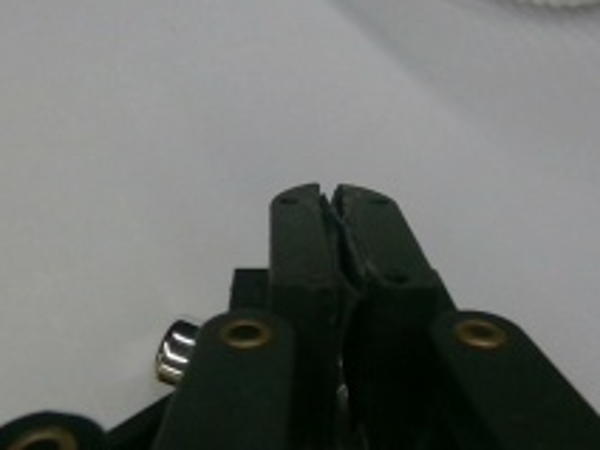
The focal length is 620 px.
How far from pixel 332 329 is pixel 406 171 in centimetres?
11.7

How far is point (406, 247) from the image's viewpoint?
0.271 ft

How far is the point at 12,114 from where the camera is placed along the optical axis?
0.188 m

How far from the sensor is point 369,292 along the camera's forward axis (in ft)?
0.248

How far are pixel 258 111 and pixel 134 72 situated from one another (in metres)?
0.045

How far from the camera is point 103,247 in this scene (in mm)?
166

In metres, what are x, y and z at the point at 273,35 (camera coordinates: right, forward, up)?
(-0.010, 0.214, 0.067)

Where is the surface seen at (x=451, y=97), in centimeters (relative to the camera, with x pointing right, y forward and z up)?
(5.0, 20.3, 4.2)

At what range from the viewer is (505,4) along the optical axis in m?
0.229

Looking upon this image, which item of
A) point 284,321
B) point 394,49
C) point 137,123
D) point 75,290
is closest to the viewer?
point 284,321

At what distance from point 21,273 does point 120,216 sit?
3.0cm

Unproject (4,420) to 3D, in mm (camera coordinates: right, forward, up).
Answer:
(-68, 141, -45)

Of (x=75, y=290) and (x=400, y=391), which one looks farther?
(x=75, y=290)

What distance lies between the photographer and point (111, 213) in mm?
172

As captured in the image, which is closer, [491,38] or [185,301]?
[185,301]

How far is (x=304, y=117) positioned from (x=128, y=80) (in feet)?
0.195

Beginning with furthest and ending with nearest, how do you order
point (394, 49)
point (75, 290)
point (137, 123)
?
point (394, 49)
point (137, 123)
point (75, 290)

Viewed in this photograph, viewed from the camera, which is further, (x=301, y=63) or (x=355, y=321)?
(x=301, y=63)

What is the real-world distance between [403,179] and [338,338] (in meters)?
0.114

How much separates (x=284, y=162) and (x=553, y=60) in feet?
0.343

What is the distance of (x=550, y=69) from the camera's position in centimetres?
21.2

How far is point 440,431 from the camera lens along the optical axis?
0.070 m

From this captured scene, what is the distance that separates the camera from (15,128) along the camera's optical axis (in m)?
0.186
